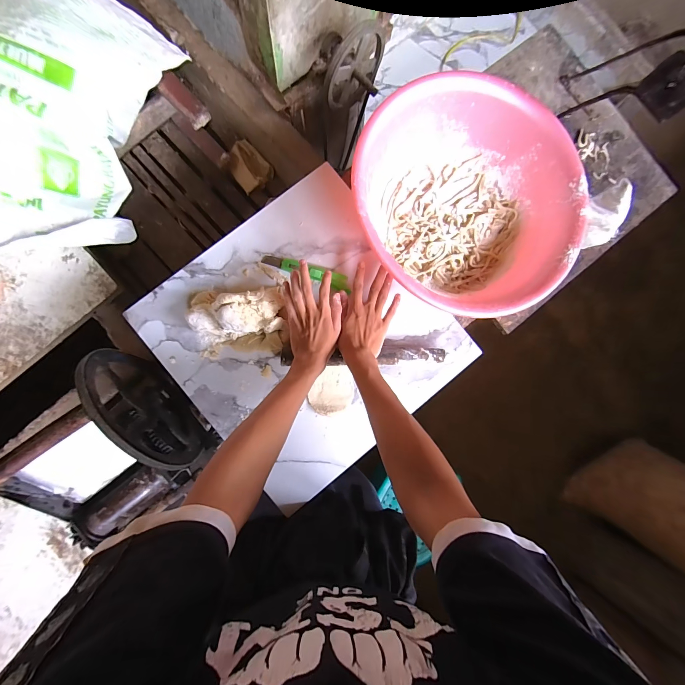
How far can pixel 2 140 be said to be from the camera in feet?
2.07

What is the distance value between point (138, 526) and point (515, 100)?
798 mm

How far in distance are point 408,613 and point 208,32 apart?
1.91 meters

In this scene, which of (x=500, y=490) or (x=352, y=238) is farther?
(x=500, y=490)

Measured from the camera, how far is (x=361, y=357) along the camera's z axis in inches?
19.61

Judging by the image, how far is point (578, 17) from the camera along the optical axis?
58.94 inches

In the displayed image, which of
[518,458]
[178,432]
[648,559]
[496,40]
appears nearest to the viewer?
[178,432]

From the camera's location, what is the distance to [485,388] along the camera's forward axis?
144.8 centimetres

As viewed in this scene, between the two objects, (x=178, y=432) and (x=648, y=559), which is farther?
(x=648, y=559)

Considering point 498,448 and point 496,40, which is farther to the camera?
point 496,40

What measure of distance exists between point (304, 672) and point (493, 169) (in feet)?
2.58

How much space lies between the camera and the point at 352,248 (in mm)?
601

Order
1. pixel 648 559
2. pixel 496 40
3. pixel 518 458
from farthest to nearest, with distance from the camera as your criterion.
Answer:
pixel 496 40, pixel 518 458, pixel 648 559

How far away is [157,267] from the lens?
93.1 centimetres

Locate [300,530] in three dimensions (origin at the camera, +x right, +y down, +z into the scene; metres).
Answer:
(-0.070, 0.309, 0.500)

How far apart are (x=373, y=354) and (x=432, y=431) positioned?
0.98 meters

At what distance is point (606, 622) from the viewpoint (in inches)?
46.22

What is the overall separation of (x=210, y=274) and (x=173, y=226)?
503 millimetres

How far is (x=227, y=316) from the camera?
511mm

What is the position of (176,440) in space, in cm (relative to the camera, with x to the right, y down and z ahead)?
(-31.3, 18.5, 57.2)

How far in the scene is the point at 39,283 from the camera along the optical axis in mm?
744

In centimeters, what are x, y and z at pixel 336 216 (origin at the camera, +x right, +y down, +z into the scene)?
(-1.2, -24.7, 59.7)

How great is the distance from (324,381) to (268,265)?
24.7 cm
